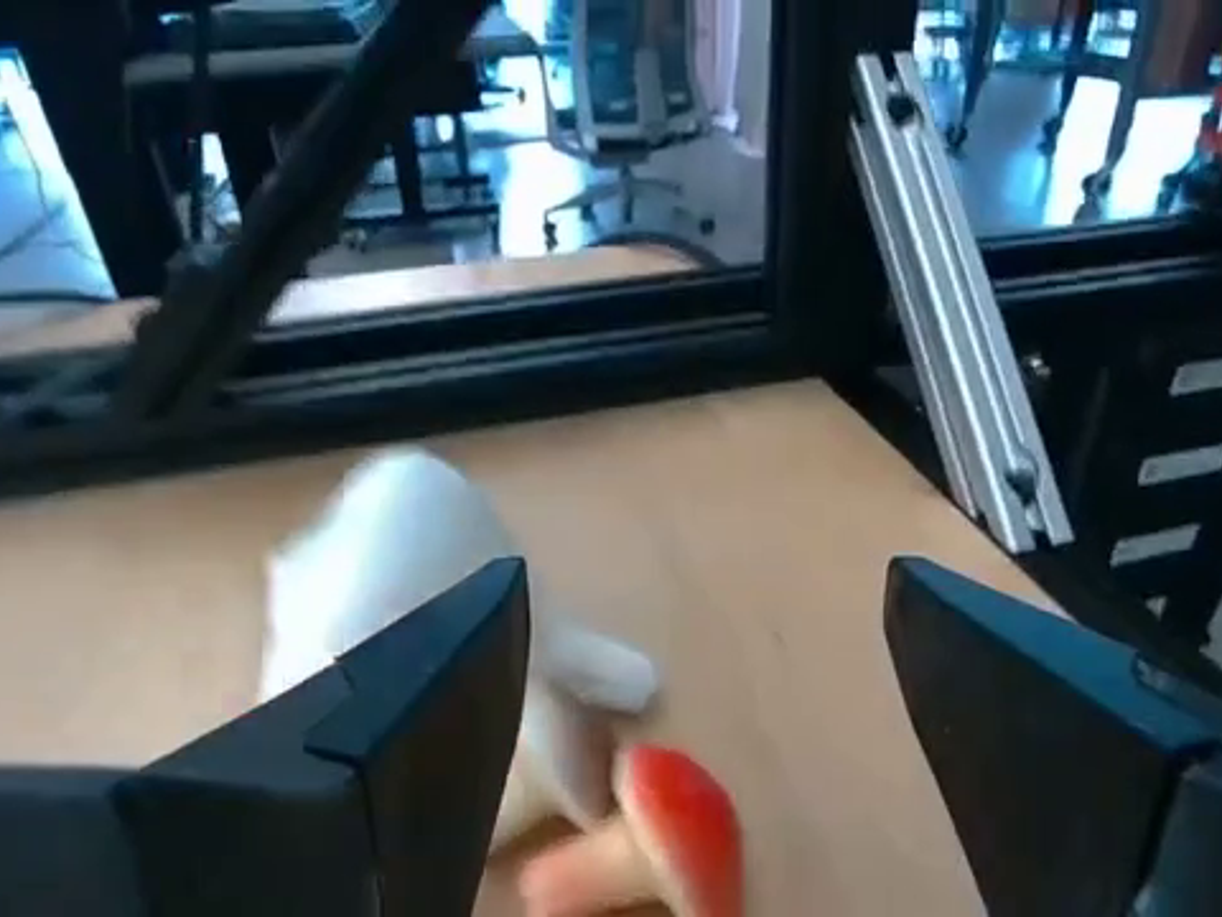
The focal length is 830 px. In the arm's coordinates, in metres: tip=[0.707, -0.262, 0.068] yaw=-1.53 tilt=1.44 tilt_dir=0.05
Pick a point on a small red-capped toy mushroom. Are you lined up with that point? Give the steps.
Small red-capped toy mushroom: at (660, 854)
Spot straight below the gripper: (712, 824)
Error right in the image ≈ -0.008 m
Error up in the image ≈ -0.005 m
Image right, in the arm's axes = (cos(yaw), sin(yaw)) = (cos(-1.53), sin(-1.53)) = (0.041, -0.999)
Image up, in the arm's axes = (-sin(yaw), cos(yaw)) = (0.999, 0.041)
Move = error right × image right + error up × image up = -0.008 × (0.041, -0.999) + (-0.005) × (0.999, 0.041) = (-0.005, 0.008) m
Target = tip + move = (0.707, -0.262) + (-0.005, 0.008) = (0.702, -0.254) m
Distance to move = √((-0.005)² + 0.008²) = 0.009 m
Lined up (within 0.02 m)? 0.009 < 0.02, so yes
